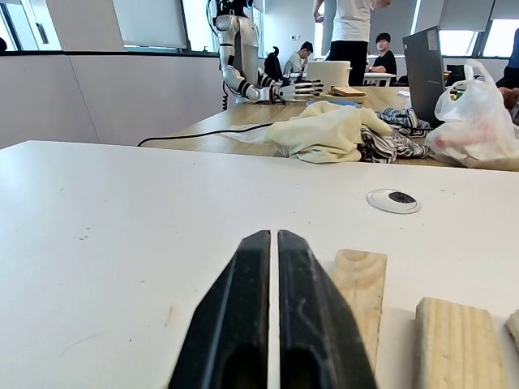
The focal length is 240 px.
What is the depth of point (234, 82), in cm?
119.8
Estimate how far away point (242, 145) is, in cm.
51.1
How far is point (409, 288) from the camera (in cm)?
17.9
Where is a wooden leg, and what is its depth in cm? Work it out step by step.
Pixel: (458, 356)
Edges: (416, 343), (498, 343)
Span in pixels = 498 - 416 = 82 px
Real span: about 4.2 cm
Distance from the camera = focal length * real span / span in pixels = 240 * 4.2 / 82 = 12.3 cm
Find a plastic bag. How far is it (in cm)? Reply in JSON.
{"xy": [476, 137], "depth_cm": 40.1}
